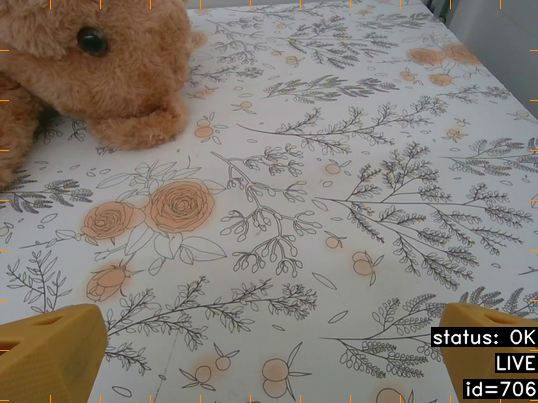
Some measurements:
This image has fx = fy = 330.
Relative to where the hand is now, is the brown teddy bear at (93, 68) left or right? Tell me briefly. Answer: Left, judging by the image.
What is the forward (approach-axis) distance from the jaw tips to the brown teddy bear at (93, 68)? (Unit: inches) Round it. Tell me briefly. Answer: About 5 in along the axis.
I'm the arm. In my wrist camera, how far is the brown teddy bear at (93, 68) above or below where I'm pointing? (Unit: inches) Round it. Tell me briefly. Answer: Approximately 2 in up.
